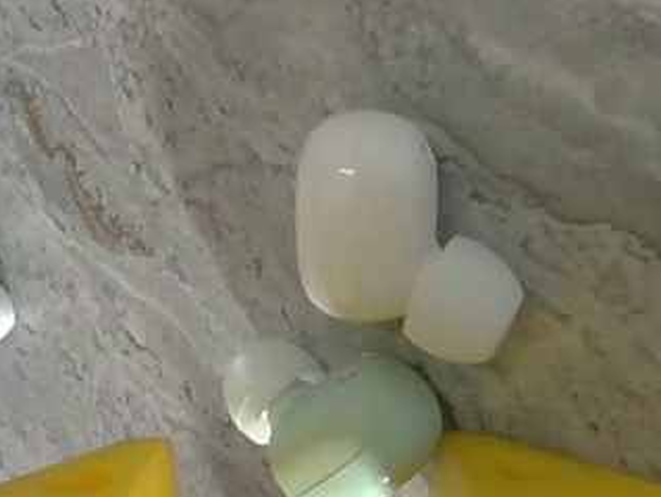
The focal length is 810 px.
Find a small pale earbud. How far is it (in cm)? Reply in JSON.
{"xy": [358, 429], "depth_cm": 8.7}
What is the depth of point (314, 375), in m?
0.10
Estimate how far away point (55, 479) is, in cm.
7.9
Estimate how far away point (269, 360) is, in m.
0.10
